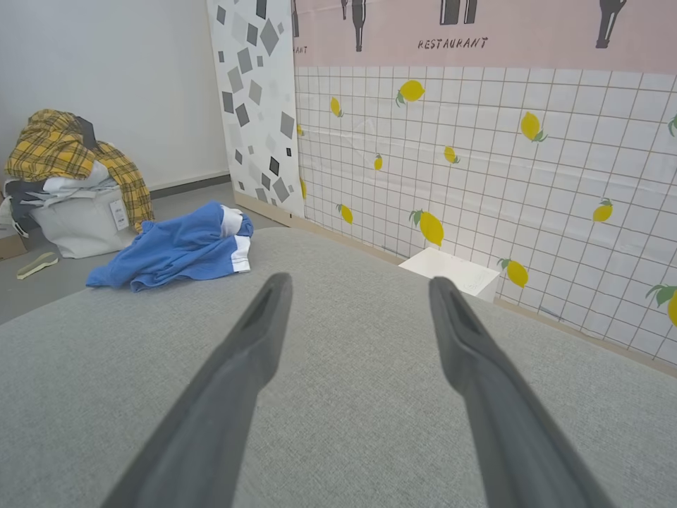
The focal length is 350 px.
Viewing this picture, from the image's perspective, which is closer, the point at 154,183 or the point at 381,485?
the point at 381,485

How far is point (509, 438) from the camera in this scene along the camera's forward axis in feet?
0.203

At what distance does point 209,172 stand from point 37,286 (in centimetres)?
109.1

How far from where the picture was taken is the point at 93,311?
1.376 feet

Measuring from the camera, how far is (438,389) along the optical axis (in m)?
0.290

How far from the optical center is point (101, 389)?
0.308 m

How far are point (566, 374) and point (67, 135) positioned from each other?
4.996ft

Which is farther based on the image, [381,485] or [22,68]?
[22,68]

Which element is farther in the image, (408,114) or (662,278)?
(408,114)

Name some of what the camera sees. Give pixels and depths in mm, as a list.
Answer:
- garment [178, 248]: 458 mm

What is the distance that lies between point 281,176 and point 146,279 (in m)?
1.034

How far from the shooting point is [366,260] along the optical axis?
51.7cm

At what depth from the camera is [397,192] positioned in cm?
103.6

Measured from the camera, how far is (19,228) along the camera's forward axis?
4.162 ft

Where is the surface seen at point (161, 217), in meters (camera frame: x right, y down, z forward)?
(-0.827, -0.169, 1.645)

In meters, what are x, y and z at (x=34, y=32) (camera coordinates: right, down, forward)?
(-1.219, -0.886, 1.355)

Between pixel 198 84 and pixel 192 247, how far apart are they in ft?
5.642

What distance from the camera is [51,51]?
4.643 feet
